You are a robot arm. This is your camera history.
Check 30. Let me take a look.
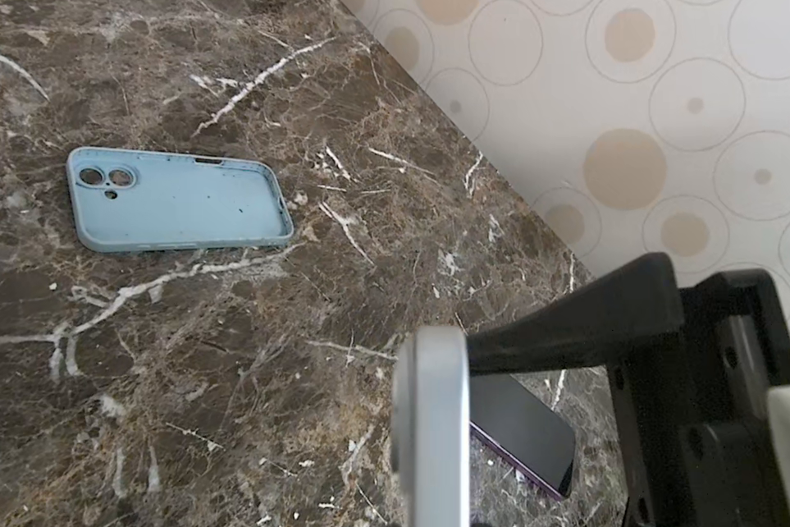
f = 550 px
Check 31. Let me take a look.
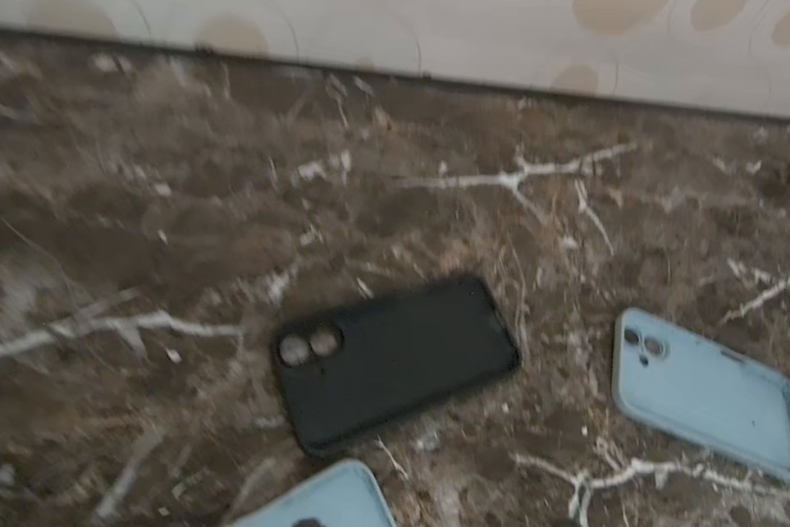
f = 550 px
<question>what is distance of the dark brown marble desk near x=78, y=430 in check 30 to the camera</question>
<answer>290 mm</answer>
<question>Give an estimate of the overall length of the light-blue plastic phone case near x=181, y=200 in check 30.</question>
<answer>150 mm</answer>
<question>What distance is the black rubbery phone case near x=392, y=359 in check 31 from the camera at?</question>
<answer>332 mm</answer>
